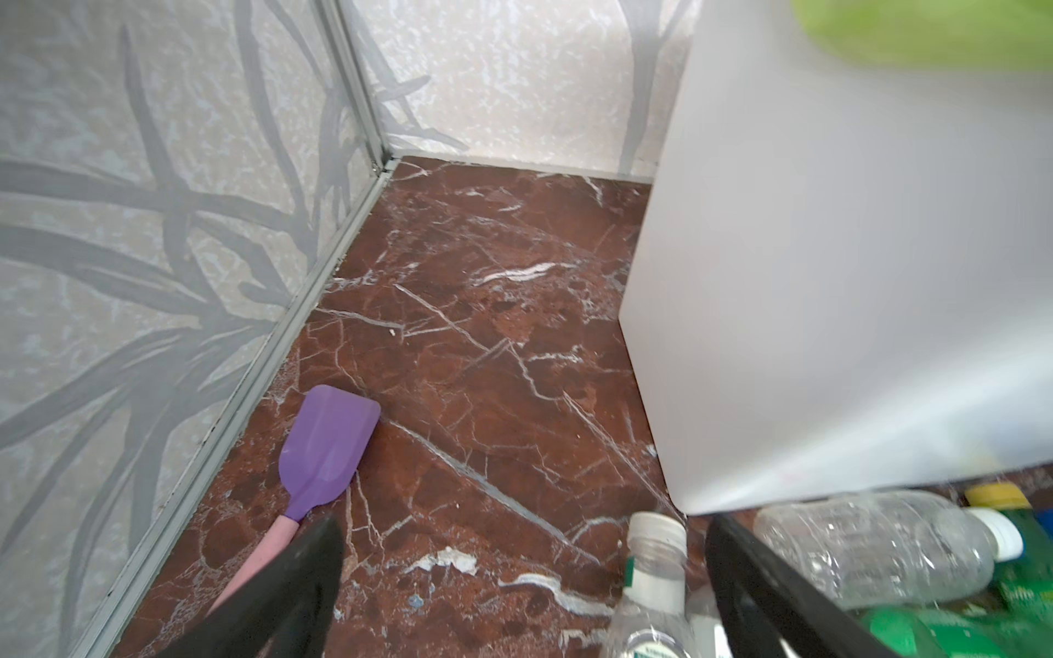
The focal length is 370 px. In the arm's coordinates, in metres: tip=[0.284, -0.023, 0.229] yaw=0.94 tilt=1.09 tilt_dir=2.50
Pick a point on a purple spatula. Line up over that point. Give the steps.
Purple spatula: pixel (330, 444)
Where the gripper would land: (516, 587)
Gap right in the image ≈ -0.158 m
Gap up in the image ≈ 0.095 m
Image right, in the arm's axes = (cos(yaw), sin(yaw)) = (cos(0.94), sin(0.94)) = (0.590, 0.808)
Image up, in the arm's axes = (-sin(yaw), cos(yaw)) = (-0.808, 0.590)
Move = gap right * image right + gap up * image up = -0.158 * (0.590, 0.808) + 0.095 * (-0.808, 0.590) = (-0.170, -0.072) m
Goal = tip + move = (0.284, -0.023) + (-0.170, -0.072) = (0.114, -0.095) m
Length of the move = sqrt((-0.170)^2 + (-0.072)^2) = 0.185 m
Lined up to begin with (within 0.02 m)? 0.185 >= 0.02, so no
